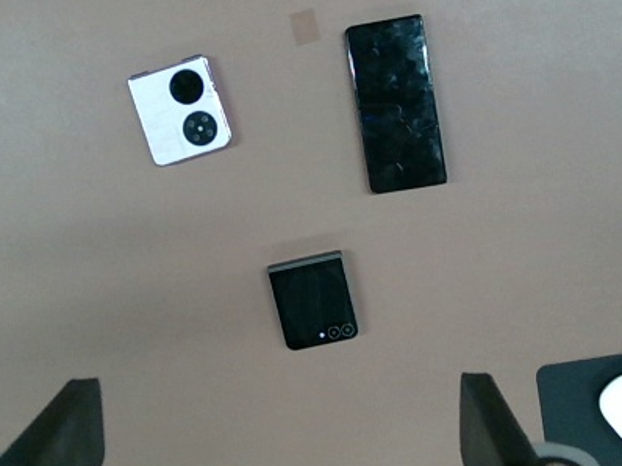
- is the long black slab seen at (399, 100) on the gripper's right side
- yes
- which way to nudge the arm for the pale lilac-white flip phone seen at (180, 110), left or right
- left
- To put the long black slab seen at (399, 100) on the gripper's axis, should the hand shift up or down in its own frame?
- up
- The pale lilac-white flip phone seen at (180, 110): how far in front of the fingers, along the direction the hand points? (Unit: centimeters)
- 40.4 cm
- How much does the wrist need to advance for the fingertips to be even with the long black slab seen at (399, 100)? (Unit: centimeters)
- 40.6 cm
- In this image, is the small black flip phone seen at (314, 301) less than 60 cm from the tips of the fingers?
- yes
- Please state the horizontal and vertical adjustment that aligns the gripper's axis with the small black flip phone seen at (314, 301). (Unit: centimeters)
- right: 0.3 cm / down: 10.7 cm
